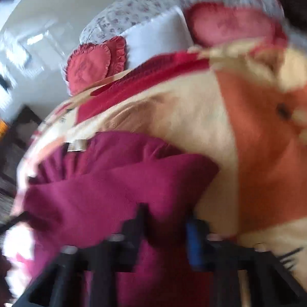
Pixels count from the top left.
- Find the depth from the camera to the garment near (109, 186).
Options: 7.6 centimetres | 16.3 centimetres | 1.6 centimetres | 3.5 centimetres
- 16.3 centimetres
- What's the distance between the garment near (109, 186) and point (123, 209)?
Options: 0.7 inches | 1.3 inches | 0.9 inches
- 1.3 inches
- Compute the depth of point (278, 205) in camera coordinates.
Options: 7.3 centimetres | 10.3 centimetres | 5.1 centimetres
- 10.3 centimetres
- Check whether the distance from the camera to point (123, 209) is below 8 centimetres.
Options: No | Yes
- No
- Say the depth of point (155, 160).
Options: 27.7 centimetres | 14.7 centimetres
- 14.7 centimetres
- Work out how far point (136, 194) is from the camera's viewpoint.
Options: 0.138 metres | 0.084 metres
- 0.138 metres
